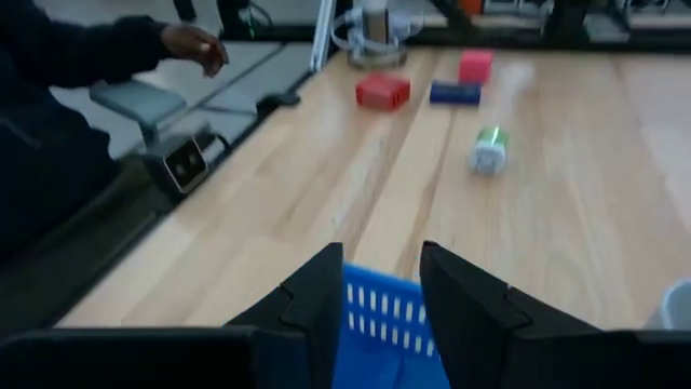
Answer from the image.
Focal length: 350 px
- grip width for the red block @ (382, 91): 3 in
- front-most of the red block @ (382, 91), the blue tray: the blue tray
